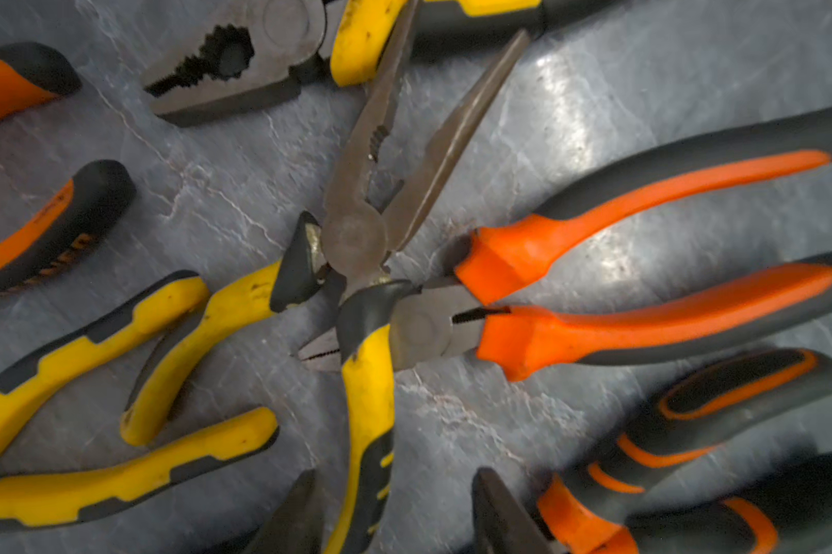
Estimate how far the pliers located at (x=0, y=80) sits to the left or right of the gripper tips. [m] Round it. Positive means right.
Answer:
-0.11
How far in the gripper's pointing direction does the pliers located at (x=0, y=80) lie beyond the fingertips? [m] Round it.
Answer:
0.05
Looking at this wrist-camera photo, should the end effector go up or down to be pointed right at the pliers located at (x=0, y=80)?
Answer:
up
